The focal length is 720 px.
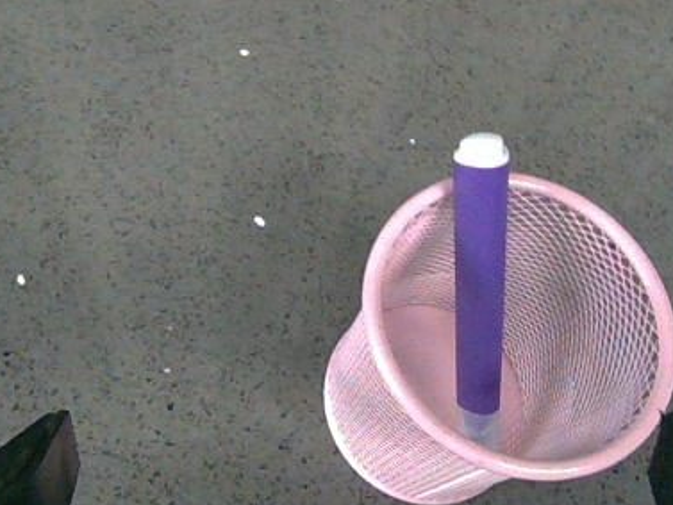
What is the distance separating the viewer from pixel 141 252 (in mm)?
289

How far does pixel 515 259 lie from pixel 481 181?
0.055 metres

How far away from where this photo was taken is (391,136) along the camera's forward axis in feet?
1.118

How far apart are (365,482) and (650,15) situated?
1.037 feet

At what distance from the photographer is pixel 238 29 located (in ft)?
1.173

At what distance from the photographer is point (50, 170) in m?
0.301

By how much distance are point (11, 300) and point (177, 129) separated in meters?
0.106

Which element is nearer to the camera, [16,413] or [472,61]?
[16,413]

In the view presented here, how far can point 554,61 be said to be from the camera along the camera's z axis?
0.385 meters

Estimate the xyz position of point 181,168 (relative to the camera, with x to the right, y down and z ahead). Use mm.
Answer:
(-68, -37, 312)

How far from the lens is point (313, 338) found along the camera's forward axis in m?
0.284

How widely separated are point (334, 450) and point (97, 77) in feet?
0.660

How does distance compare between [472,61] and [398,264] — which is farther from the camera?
[472,61]

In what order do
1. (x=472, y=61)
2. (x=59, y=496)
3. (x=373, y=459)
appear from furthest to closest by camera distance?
(x=472, y=61)
(x=373, y=459)
(x=59, y=496)

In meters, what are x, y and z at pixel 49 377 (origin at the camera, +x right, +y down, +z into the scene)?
(-0.107, 0.047, 0.258)

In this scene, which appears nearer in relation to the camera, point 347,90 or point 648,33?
point 347,90

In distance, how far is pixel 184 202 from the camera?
0.304 meters

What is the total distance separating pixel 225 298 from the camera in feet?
0.937

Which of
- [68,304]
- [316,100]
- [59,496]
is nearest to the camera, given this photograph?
[59,496]

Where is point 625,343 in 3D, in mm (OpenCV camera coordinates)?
(85, 27, 212)

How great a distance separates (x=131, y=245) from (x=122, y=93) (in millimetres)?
80

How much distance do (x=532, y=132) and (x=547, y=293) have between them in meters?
0.141

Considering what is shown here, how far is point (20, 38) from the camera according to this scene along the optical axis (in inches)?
13.08
